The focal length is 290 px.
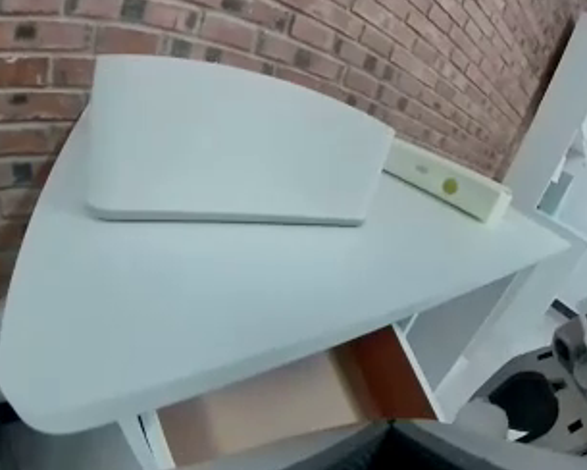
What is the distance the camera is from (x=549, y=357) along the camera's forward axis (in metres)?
0.153

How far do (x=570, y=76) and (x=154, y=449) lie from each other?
1960mm

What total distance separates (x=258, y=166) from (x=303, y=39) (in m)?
0.604

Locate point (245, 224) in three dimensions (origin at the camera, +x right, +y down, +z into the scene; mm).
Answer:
(-31, -7, 198)

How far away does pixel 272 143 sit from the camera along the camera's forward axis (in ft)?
0.590

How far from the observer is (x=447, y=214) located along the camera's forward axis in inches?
15.77

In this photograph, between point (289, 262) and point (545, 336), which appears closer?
point (289, 262)

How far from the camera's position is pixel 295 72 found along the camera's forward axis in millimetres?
669

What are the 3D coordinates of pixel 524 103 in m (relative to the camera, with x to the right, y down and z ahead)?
(1.165, -0.781, 1.197)

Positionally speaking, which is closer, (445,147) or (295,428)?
(295,428)

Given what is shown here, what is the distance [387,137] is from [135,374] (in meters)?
0.207

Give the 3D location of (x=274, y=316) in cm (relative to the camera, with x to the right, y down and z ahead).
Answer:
(-0.9, 3.5, 12.5)

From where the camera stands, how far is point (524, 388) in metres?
0.161

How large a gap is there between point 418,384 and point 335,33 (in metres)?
0.763

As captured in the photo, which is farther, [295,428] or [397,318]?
[295,428]

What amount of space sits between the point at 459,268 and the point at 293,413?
0.853 feet

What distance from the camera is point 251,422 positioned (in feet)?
0.977

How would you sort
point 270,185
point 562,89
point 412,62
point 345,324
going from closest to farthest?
point 345,324 < point 270,185 < point 412,62 < point 562,89

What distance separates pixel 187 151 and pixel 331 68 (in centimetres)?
66.7

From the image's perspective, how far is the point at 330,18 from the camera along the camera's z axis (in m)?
0.626

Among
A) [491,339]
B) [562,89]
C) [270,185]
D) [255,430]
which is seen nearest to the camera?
[270,185]

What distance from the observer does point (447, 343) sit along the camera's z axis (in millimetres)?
804

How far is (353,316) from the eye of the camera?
13.5cm
